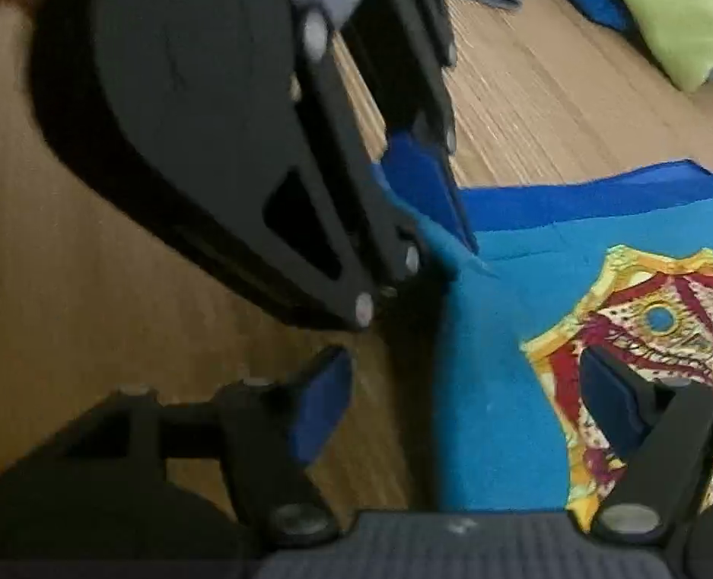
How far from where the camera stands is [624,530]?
0.180ft

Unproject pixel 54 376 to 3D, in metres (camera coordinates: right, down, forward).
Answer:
(-0.095, 0.027, 0.156)

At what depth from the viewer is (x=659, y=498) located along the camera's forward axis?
6.0 centimetres

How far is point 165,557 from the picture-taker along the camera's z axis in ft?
0.182

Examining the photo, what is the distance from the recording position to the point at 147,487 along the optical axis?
0.225 feet

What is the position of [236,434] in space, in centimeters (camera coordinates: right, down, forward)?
(-2.0, 2.3, 8.7)

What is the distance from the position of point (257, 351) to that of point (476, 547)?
0.456 feet

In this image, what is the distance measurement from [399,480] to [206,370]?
0.227 feet

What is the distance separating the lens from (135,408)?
0.094 meters

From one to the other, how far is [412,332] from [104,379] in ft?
0.367

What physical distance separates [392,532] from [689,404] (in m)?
0.059

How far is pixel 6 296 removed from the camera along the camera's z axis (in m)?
0.165

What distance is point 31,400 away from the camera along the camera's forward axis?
0.148 metres

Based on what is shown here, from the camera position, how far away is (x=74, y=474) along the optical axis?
0.233ft

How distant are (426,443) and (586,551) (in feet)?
0.433

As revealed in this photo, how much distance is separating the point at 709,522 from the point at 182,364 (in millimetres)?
154

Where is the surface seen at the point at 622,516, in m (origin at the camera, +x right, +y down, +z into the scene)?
(0.030, 0.028, 0.058)

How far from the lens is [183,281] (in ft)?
0.635
